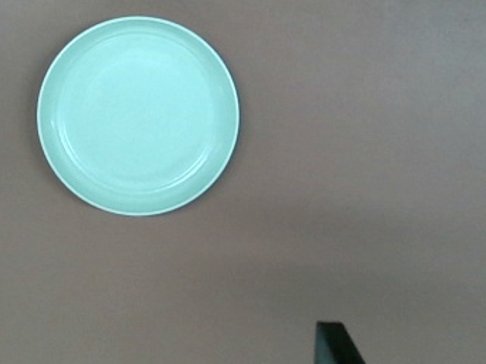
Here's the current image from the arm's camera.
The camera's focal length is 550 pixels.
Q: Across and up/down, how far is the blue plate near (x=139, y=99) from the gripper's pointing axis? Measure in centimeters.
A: left by 4.2, up by 4.8
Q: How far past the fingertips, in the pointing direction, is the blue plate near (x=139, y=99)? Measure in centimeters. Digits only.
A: 40.6
